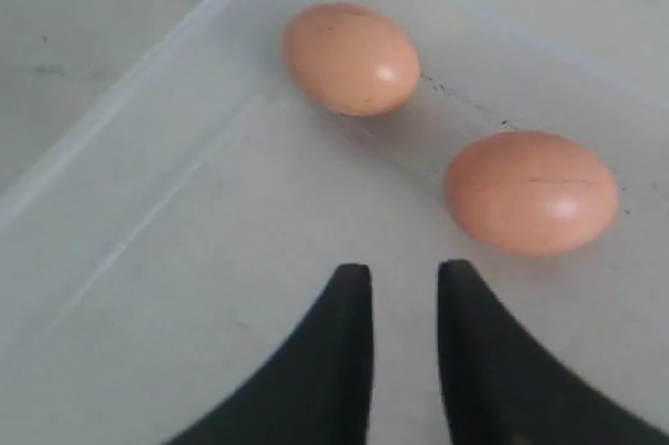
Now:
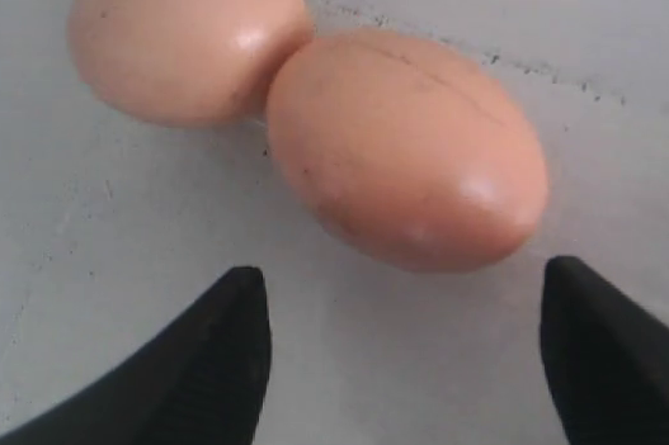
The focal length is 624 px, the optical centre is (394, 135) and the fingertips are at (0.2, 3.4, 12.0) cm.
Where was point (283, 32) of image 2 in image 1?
[411, 85]
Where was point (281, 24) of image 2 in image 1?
[411, 80]
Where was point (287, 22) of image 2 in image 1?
[413, 80]
